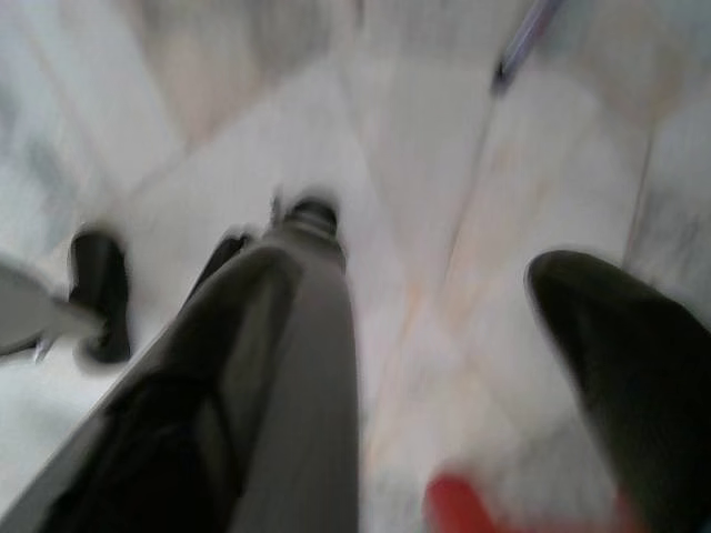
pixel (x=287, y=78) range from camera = 0.596 metres
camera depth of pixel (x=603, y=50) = 0.614 metres
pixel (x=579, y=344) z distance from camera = 0.082 metres
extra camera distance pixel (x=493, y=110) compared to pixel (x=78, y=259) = 0.103 metres
